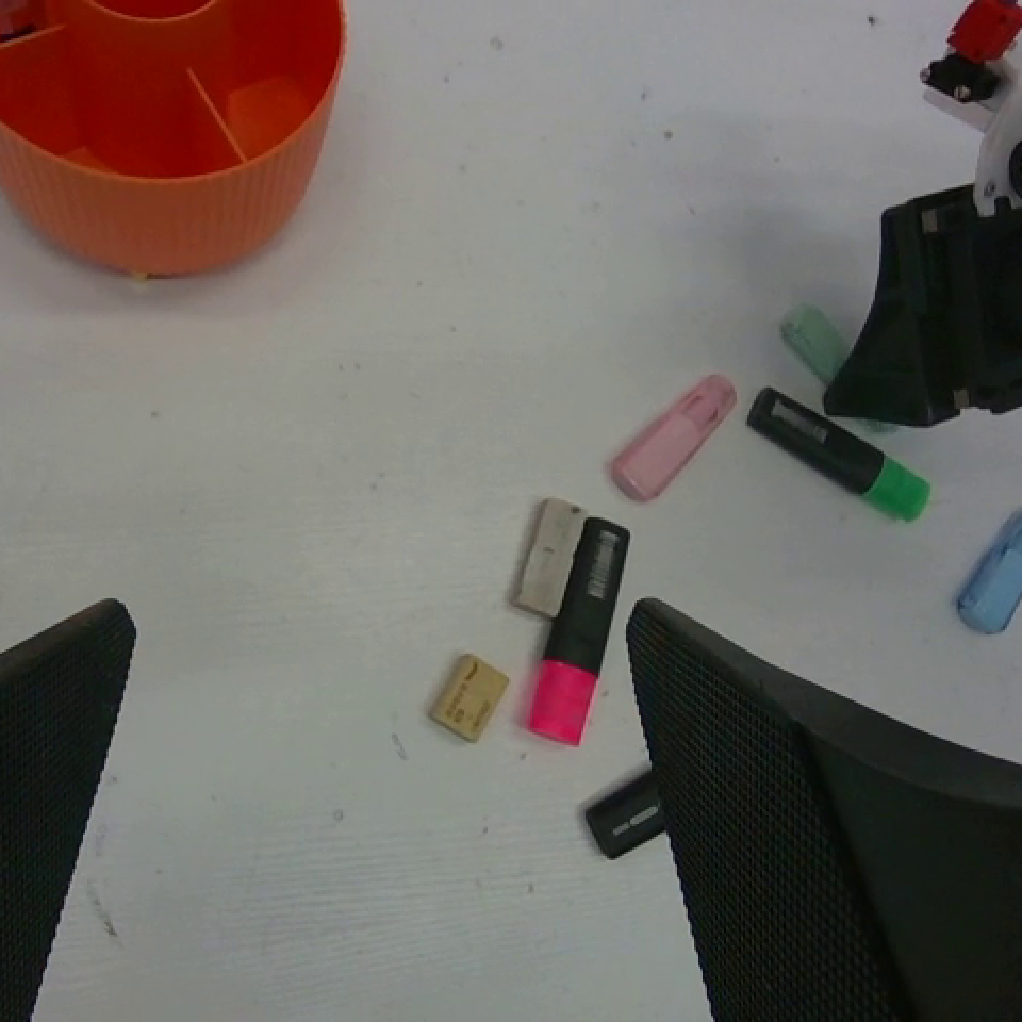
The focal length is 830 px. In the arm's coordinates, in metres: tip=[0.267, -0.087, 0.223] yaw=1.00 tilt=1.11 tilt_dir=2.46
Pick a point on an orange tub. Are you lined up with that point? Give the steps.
Orange tub: at (150, 128)
Going straight down, the gripper lands at: (273, 701)
Gap right in the image ≈ -0.065 m
Gap up in the image ≈ 0.215 m
Image right, in the arm's axes = (cos(yaw), sin(yaw)) = (cos(1.00), sin(1.00)) = (0.540, 0.841)
Image up, in the arm's axes = (-sin(yaw), cos(yaw)) = (-0.841, 0.540)
Move = gap right · image right + gap up · image up = -0.065 · (0.540, 0.841) + 0.215 · (-0.841, 0.540) = (-0.216, 0.061) m
Target = tip + move = (0.267, -0.087) + (-0.216, 0.061) = (0.051, -0.026) m
Distance to move = √((-0.216)² + 0.061²) = 0.224 m
Lined up (within 0.02 m)? 0.224 ≥ 0.02, so no
